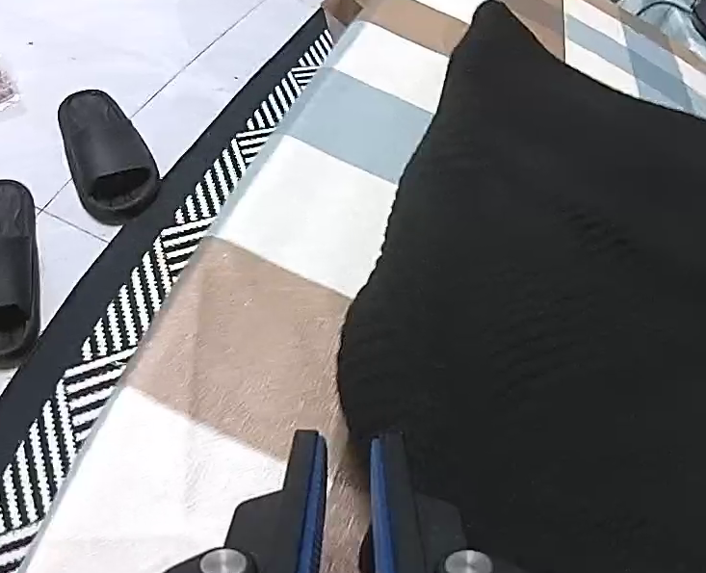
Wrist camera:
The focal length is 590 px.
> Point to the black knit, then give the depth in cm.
x=659, y=308, 22.4 centimetres
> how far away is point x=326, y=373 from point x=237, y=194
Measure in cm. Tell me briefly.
Measured in 3D, the distance from point x=237, y=194 to point x=326, y=373 is 9.1 centimetres.
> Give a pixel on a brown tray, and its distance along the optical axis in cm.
This image doesn't seem to have a brown tray in it.
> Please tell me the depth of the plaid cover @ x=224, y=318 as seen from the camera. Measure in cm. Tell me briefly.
In camera coordinates, the plaid cover @ x=224, y=318 has a depth of 21.1 centimetres.
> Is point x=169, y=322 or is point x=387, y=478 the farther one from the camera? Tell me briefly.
Depth comparison of point x=169, y=322 and point x=387, y=478: the farther is point x=169, y=322.
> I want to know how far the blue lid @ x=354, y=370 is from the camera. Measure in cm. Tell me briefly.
This image doesn't seem to have a blue lid in it.
